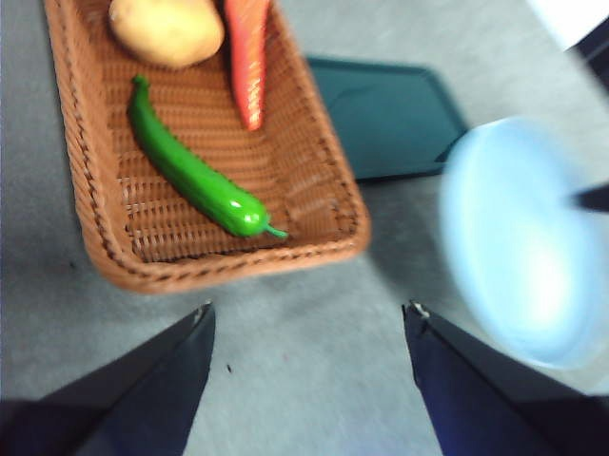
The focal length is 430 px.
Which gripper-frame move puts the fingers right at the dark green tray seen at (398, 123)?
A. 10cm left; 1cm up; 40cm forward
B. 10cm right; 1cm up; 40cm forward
B
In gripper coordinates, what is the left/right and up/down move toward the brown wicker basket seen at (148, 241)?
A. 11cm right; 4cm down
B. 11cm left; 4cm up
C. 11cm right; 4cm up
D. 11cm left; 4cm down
D
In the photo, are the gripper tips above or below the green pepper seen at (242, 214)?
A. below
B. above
A
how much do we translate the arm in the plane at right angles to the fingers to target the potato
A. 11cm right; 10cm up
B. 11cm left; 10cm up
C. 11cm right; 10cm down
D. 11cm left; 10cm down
B
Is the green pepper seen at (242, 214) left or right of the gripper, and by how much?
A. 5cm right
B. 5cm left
B
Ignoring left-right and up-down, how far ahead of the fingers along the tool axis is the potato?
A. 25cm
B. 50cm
A
